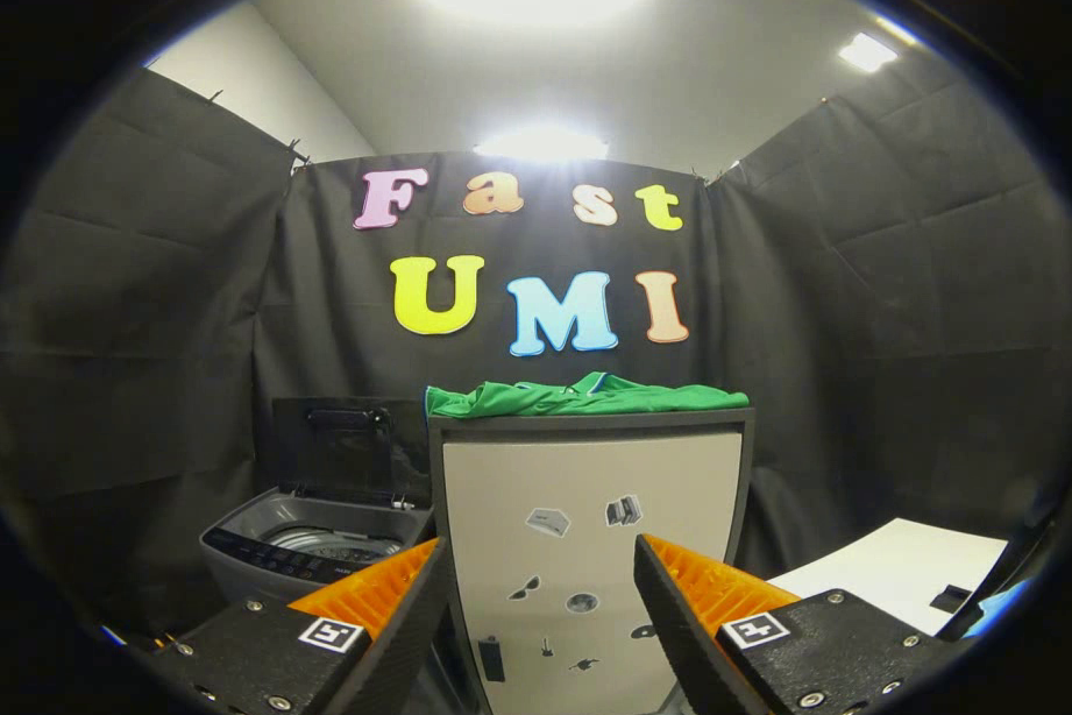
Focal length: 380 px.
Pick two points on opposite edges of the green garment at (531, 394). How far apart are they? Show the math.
Physical size: about 40.6 cm
Edge pixels: (426, 398), (718, 389)
Size in the image = sqrt((718 - 426)^2 + (398 - 389)^2) = 292 px
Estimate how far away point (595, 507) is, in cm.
43.8
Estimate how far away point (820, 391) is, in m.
0.931
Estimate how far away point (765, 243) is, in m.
1.115
